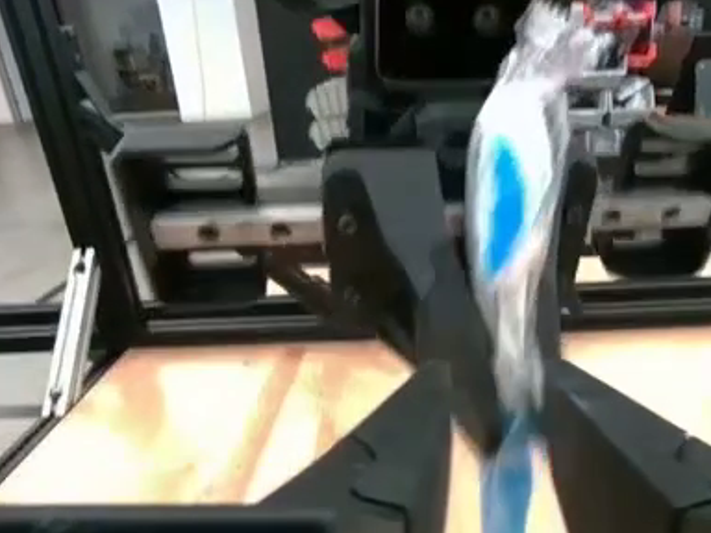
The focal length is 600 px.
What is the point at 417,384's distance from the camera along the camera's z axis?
0.303ft

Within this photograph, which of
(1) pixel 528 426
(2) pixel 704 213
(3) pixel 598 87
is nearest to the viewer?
(1) pixel 528 426

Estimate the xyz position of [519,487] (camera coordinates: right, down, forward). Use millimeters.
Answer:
(31, 42, 110)

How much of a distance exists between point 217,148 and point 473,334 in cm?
8.6

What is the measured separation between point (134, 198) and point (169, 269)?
0.027 m

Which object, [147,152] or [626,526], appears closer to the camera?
[626,526]

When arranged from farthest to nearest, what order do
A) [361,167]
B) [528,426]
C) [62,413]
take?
[62,413]
[361,167]
[528,426]

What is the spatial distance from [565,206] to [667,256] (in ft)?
0.224

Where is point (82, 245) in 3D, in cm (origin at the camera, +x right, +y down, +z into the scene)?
(-24.8, -1.9, 59.1)

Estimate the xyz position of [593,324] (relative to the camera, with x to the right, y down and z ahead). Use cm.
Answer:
(22.9, 5.6, 54.8)

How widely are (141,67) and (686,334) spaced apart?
5.018 meters

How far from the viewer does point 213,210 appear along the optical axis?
0.178 meters

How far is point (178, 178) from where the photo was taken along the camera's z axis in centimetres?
17.4

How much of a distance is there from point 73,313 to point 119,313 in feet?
0.165

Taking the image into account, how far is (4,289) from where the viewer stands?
303.5cm

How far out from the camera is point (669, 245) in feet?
0.640

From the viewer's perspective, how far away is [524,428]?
0.367 ft

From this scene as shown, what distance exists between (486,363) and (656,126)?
95 millimetres

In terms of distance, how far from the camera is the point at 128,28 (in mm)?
4787

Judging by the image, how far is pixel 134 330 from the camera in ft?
2.049

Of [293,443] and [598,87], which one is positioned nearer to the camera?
[293,443]

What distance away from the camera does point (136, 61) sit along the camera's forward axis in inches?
191.45

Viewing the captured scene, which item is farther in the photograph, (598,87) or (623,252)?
(598,87)
